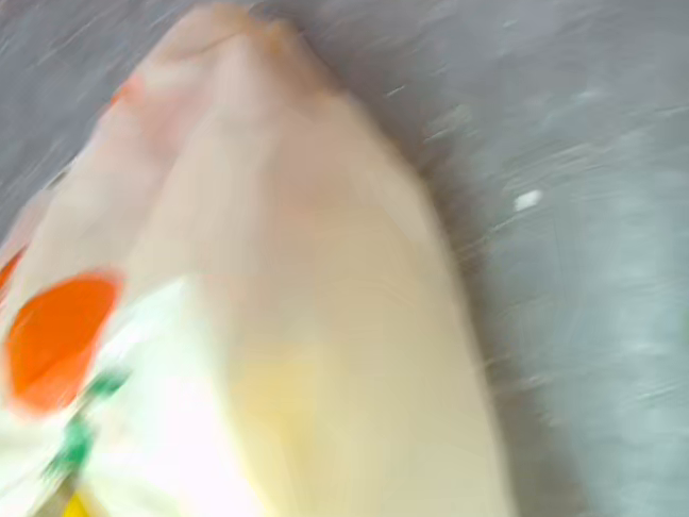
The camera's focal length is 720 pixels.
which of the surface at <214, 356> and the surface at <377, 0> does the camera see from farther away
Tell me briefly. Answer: Probably the surface at <377, 0>.
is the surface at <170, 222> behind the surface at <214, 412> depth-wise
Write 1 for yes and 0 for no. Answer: 1
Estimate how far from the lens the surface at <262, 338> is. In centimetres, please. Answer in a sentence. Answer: It's 23.4 cm away.
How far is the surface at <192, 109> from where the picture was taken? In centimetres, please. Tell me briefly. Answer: Somewhere near 33.5 cm.
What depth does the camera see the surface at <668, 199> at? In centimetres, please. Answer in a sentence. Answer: It's roughly 28.4 cm from the lens.
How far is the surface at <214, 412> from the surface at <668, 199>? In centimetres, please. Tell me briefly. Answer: Just about 19.3 cm.
